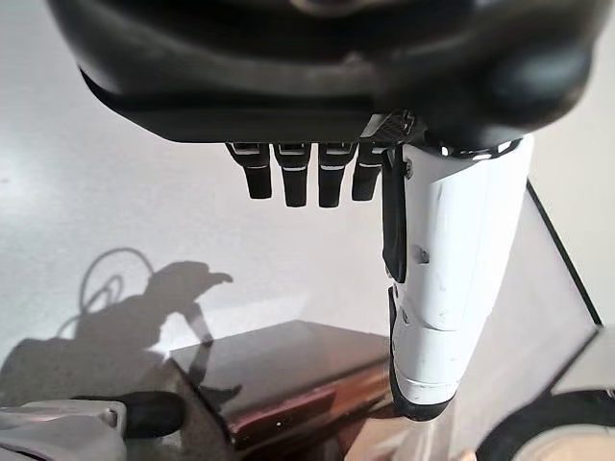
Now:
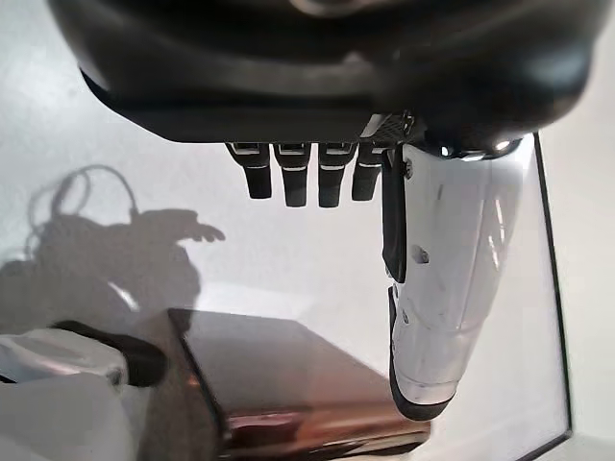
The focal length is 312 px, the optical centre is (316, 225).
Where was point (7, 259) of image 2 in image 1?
out of view
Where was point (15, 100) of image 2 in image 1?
out of view
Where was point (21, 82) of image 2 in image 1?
out of view
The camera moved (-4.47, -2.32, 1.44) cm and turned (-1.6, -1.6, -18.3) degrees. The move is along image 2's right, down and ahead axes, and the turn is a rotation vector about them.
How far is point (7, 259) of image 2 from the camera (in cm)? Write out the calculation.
Match in image 1: out of view, so can't triangulate
Depth by eye: about 40.6 cm
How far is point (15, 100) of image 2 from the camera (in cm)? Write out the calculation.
Match in image 1: out of view, so can't triangulate
Depth by eye: about 42.2 cm
